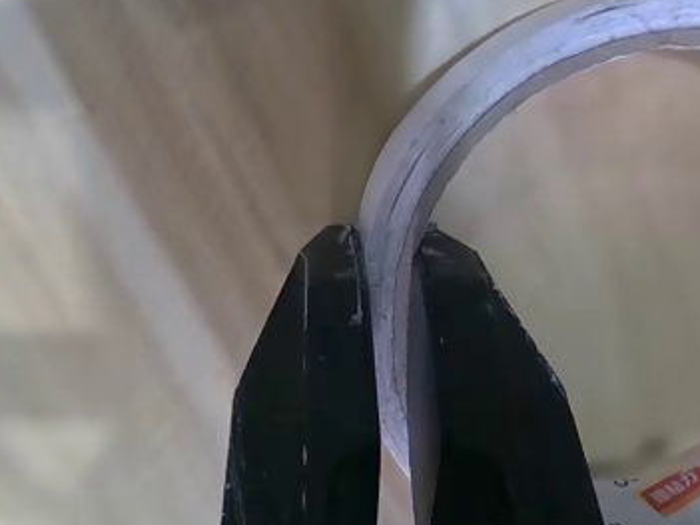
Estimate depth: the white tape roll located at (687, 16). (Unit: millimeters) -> 100 millimeters
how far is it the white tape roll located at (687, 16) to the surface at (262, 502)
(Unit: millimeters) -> 78 millimeters
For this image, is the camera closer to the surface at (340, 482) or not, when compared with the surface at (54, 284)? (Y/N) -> Y
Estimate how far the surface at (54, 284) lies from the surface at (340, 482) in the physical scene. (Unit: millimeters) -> 62 millimeters
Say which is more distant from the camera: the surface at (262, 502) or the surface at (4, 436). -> the surface at (4, 436)
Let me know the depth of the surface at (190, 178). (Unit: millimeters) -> 116 millimeters
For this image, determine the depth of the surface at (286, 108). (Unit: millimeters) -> 115 millimeters
